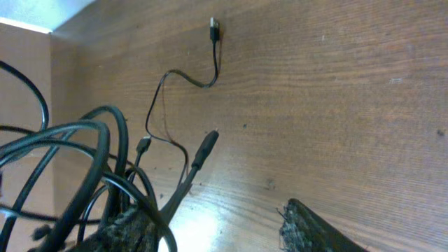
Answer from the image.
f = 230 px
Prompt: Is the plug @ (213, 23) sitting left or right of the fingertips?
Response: left

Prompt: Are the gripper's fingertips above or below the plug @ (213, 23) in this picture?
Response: below

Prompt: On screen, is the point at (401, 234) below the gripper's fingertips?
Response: yes

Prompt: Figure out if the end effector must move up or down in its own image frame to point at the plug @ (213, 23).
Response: up

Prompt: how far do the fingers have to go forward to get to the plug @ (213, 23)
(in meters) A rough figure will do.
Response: 0.27

